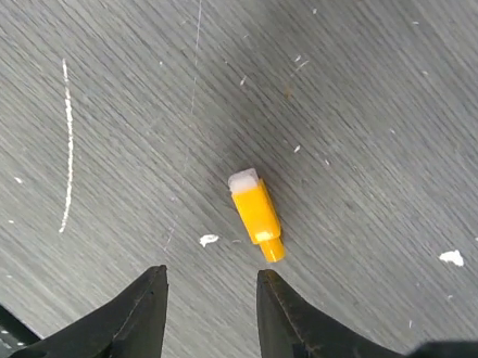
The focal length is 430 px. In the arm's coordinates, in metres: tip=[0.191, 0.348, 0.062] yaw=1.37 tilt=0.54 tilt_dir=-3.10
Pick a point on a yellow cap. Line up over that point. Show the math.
Yellow cap: pixel (274, 252)
Spot straight below the gripper: (227, 228)
Offset right in the picture ≈ 0.022 m
Offset up in the picture ≈ -0.006 m
Picture right, in the arm's axes = (cos(yaw), sin(yaw)) = (cos(1.37), sin(1.37)) = (0.199, 0.980)
Picture up, in the arm's axes = (-sin(yaw), cos(yaw)) = (-0.980, 0.199)
Move = offset right × picture right + offset up × picture up = 0.022 × (0.199, 0.980) + (-0.006) × (-0.980, 0.199) = (0.010, 0.020) m
Goal = tip + move = (0.191, 0.348) + (0.010, 0.020) = (0.201, 0.368) m
Distance to move = √(0.010² + 0.020²) = 0.022 m
Lined up before the move (within 0.02 m)? 0.022 ≥ 0.02, so no
